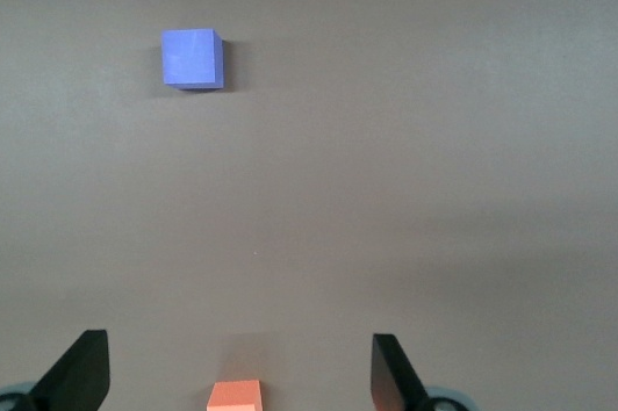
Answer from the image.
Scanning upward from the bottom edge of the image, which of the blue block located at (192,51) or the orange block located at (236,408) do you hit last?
the blue block
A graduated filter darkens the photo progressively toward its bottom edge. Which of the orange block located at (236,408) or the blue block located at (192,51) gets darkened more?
the orange block
